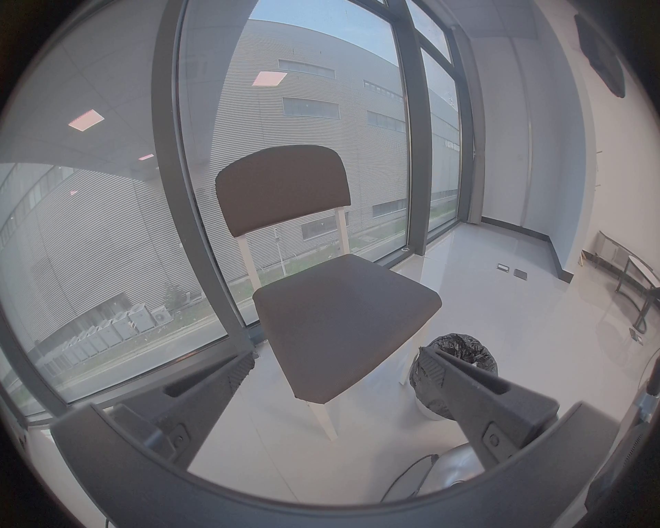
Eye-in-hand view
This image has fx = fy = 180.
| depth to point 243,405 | 51.5 centimeters. |
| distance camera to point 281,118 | 59.7 centimeters. |
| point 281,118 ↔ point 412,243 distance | 130.0 centimeters. |
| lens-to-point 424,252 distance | 139.0 centimeters. |
